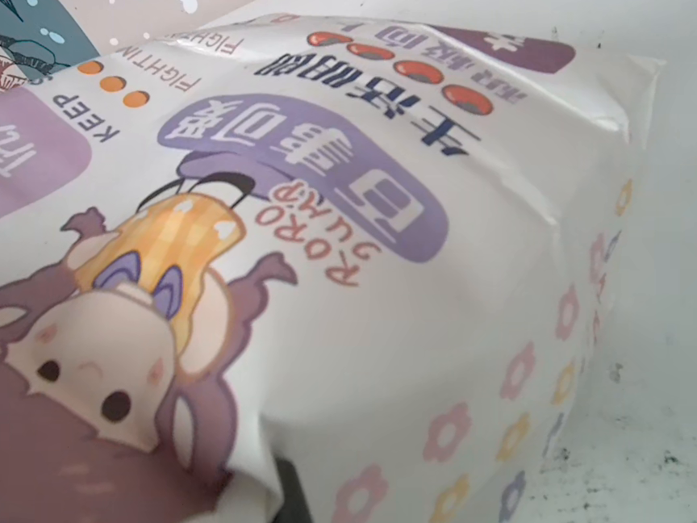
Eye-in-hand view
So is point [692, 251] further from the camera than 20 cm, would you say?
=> yep
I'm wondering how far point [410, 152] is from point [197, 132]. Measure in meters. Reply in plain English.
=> A straight line from point [197, 132] to point [410, 152] would be 0.062 m long.
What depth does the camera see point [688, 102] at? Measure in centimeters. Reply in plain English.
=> The range from the camera to point [688, 102] is 31.0 cm.
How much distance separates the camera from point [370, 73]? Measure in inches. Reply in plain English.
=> The camera is separated from point [370, 73] by 7.2 in.
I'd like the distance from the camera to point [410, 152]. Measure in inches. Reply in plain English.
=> Point [410, 152] has a depth from the camera of 6.1 in.
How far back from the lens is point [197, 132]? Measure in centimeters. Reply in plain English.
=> Point [197, 132] is at a depth of 15.3 cm.
